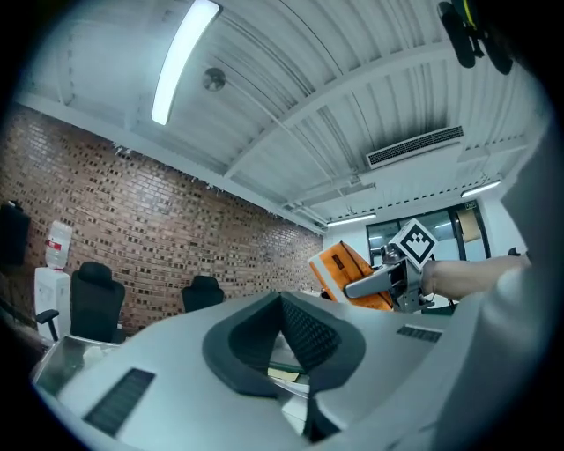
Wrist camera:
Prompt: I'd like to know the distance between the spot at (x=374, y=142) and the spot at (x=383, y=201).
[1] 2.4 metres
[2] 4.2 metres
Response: 1

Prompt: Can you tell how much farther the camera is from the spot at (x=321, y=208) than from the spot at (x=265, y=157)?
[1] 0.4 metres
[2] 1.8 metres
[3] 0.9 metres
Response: 2

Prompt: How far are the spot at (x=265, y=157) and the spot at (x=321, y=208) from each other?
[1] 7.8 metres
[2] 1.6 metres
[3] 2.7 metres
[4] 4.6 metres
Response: 3

